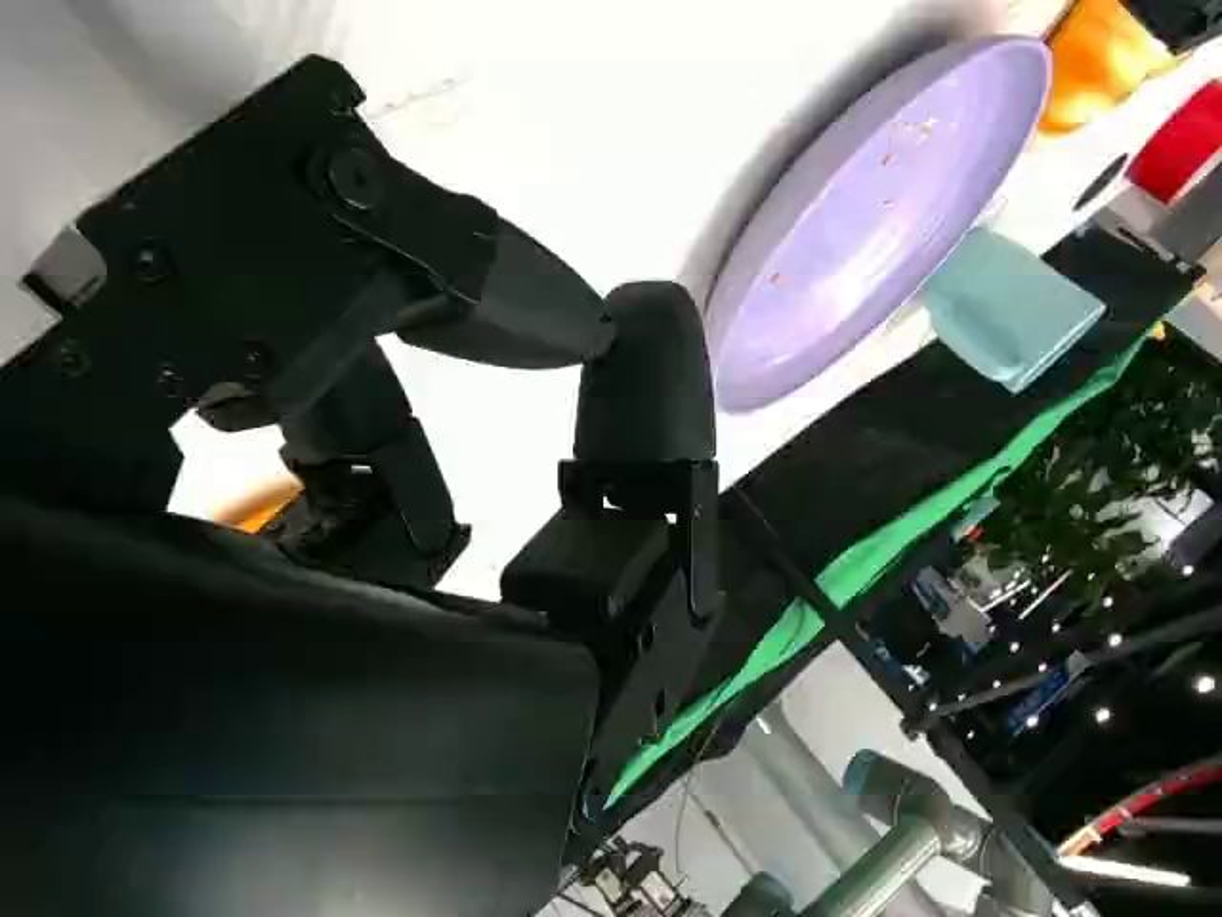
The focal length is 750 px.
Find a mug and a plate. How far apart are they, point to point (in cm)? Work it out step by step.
Mug: pixel (1011, 314), depth: about 47.5 cm
Plate: pixel (879, 211), depth: about 35.8 cm
Gap across the image: about 12.9 cm
Depth gap = 47.5 - 35.8 = 11.7 cm
Total distance = sqrt(gap across the image^2 + depth gap^2) = sqrt(12.9^2 + 11.7^2) = 17.4 cm
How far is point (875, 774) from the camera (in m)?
1.402
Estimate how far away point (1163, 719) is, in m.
4.418
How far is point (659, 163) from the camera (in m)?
0.225
